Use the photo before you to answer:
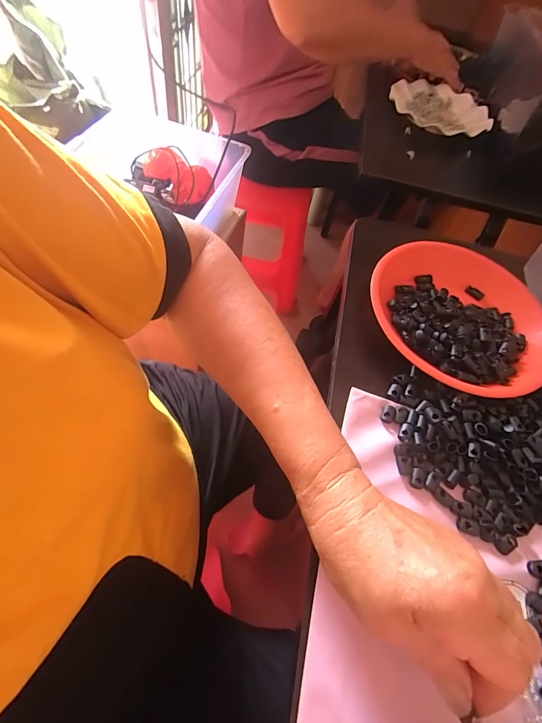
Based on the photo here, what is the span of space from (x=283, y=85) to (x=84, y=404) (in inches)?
32.11

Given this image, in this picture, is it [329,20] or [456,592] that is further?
[329,20]

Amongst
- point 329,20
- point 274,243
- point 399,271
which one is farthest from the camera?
point 274,243

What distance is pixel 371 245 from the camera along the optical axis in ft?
1.461

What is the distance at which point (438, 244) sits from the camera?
412 mm

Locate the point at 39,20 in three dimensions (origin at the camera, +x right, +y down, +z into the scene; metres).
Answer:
(-0.592, -0.871, 0.835)

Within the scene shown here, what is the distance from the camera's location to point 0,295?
0.151 meters

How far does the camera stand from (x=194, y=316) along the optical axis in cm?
27.6

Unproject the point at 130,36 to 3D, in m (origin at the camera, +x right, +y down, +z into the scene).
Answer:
(-0.424, -0.981, 0.990)

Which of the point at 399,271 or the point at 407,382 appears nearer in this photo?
the point at 407,382

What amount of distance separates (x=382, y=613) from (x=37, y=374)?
199 mm

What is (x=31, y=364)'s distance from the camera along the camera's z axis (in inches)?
6.09

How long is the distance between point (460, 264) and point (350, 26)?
1.320ft

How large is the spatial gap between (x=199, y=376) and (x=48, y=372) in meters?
0.353

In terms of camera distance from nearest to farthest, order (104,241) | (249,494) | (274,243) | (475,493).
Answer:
(104,241), (475,493), (249,494), (274,243)

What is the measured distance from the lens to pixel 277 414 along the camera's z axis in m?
0.235

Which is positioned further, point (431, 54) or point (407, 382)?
point (431, 54)

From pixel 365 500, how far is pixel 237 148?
73.4 cm

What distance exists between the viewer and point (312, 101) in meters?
0.741

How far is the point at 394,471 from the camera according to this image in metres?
0.297

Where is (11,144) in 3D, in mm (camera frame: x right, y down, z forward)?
(-125, -104, 160)

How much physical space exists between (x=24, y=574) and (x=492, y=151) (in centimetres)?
77.7

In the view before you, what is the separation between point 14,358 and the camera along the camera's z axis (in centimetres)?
15.0
